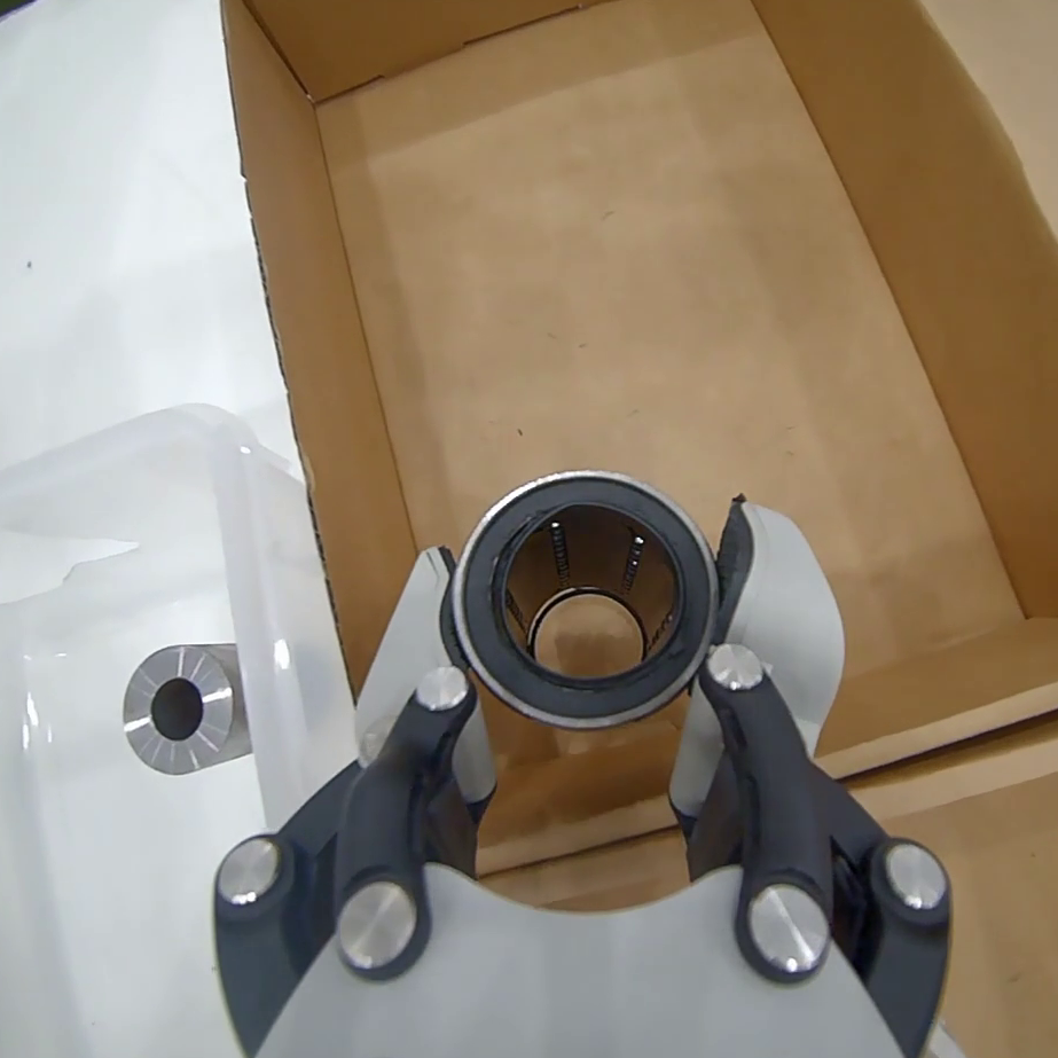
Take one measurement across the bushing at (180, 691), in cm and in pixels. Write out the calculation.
Real size ≈ 3.7 cm
Opposite edges: (174, 645), (192, 771)
Size in the image = √((192 − 174)² + (771 − 645)²) = 127 px
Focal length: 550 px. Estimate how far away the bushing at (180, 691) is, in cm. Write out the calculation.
Depth = focal length × real size ÷ size in the image = 550 × 3.7 ÷ 127 = 16.0 cm
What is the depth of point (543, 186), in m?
0.22
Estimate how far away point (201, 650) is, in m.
0.16
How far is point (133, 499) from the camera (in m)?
0.14
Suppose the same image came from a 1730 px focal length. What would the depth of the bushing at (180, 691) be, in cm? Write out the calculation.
Depth = focal length × real size ÷ size in the image = 1730 × 3.7 ÷ 127 = 50.4 cm
